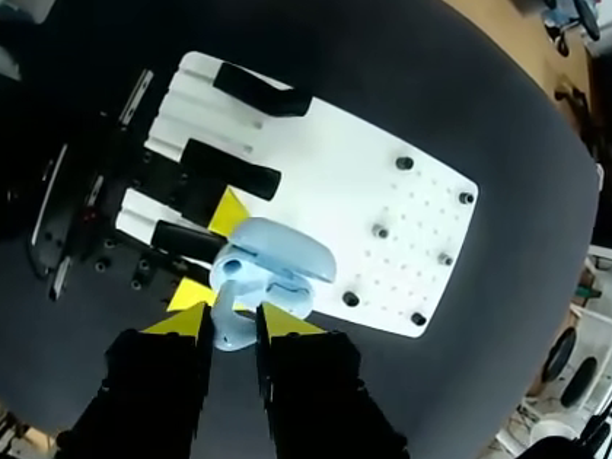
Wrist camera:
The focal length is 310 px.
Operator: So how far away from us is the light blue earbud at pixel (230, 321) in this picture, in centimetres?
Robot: 10.0 centimetres
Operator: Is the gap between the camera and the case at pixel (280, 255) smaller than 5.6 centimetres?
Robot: no
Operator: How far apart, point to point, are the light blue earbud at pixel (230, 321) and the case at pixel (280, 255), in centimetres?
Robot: 3.5 centimetres
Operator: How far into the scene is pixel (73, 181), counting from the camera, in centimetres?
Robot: 10.7 centimetres
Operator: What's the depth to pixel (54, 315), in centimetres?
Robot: 20.9 centimetres
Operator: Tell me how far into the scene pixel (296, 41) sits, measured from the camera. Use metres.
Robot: 0.222 metres
